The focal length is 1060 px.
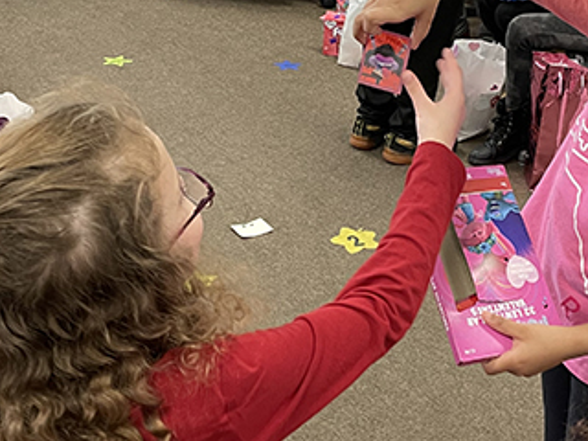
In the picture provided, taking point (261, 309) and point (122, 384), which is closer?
point (122, 384)

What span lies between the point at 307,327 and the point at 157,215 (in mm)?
182

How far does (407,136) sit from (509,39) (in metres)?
0.46

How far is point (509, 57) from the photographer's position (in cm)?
341

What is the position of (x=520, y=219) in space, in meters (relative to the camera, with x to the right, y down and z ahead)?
(0.29, 0.00, 1.32)

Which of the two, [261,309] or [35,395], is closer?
[35,395]

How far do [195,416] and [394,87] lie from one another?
0.46 meters

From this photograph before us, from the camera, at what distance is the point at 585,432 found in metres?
0.95

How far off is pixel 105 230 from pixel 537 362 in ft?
1.77

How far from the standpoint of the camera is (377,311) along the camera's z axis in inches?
41.5

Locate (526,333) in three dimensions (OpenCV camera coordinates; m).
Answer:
(0.27, 0.13, 1.21)

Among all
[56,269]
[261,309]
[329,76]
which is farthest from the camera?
[329,76]

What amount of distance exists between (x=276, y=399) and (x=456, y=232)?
1.22 feet

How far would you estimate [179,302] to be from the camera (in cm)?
98

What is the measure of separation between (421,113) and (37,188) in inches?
17.0

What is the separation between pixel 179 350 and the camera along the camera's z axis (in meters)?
0.99

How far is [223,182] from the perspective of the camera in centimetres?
324

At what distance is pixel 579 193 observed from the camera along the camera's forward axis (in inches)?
52.4

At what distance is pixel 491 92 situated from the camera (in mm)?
3582

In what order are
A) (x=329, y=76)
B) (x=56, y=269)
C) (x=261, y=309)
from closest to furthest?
(x=56, y=269) < (x=261, y=309) < (x=329, y=76)

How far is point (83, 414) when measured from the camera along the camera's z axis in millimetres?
943

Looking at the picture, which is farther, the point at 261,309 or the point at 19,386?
the point at 261,309

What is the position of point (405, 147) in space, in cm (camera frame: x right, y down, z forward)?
(36, -23, 337)
